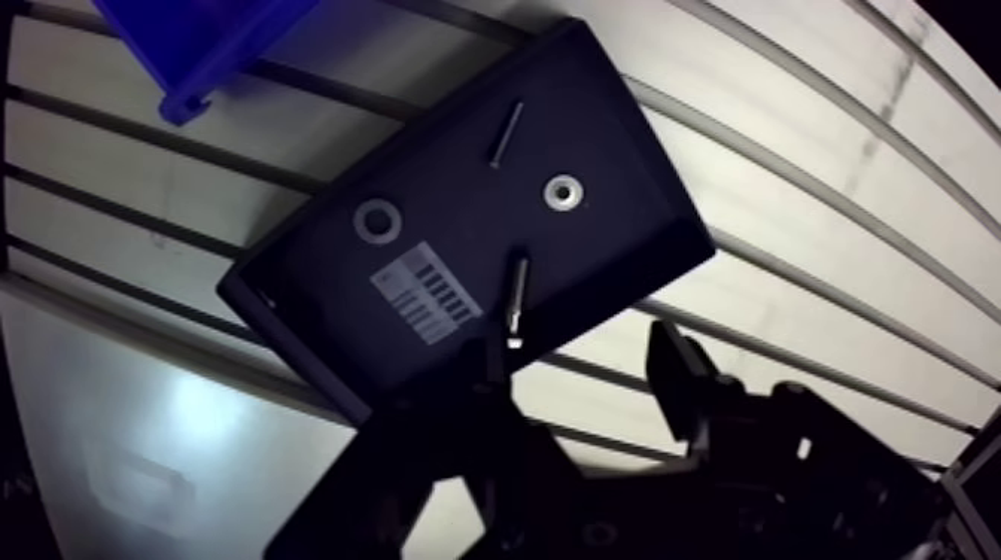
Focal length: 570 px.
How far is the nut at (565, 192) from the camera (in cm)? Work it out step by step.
Real size ≈ 1.8 cm
Opposite edges: (544, 192), (583, 192)
Size in the image = 583 - 544 = 39 px
Distance from the camera = focal length · real size / size in the image = 570 · 1.8 / 39 = 26.3 cm
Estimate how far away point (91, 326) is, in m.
0.29
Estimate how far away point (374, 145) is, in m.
0.26
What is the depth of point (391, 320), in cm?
29.6
